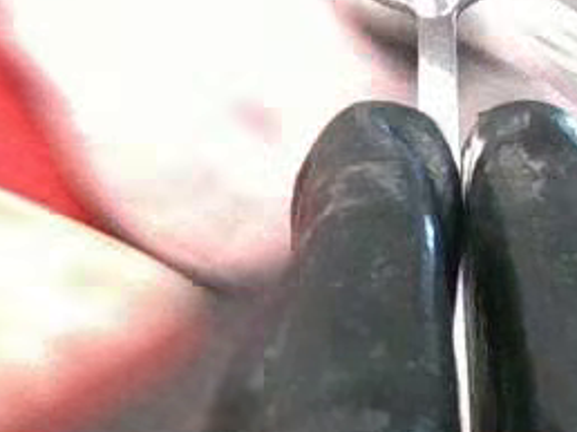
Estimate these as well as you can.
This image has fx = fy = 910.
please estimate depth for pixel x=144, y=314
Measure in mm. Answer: 300mm
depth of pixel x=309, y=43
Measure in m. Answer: 0.930m
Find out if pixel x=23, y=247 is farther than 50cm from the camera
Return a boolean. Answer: false
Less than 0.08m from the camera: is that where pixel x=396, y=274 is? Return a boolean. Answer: true
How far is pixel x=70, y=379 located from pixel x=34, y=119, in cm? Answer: 79.2cm
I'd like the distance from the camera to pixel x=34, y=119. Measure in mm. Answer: 1015mm
